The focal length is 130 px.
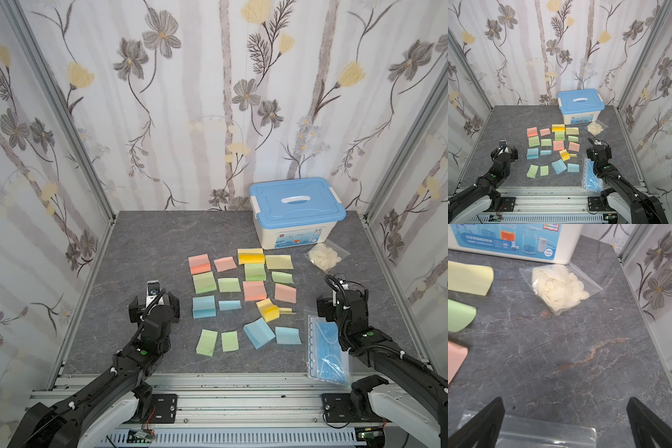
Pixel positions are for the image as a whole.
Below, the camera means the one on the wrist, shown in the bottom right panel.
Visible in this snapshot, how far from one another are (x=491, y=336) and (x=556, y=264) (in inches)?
8.43

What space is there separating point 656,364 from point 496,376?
0.304 meters

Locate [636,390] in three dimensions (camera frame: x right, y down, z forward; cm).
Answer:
(13.6, 9.0, 22.1)

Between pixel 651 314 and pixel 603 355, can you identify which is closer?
pixel 603 355

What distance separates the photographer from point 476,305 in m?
0.218

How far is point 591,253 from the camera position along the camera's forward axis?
15.61 inches

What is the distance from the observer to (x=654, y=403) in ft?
0.716

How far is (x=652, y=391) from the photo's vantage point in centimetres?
22.8

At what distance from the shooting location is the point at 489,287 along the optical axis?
0.242 meters

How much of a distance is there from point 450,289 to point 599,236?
472mm

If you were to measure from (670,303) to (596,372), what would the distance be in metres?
0.301

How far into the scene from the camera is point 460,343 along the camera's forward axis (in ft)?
0.607

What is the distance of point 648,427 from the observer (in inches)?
2.92

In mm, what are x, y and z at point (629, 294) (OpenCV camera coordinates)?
(202, -112, 355)

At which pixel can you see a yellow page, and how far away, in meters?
(450, 276), 0.228 meters

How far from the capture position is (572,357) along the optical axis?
0.220 meters

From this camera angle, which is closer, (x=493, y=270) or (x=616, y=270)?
(x=493, y=270)
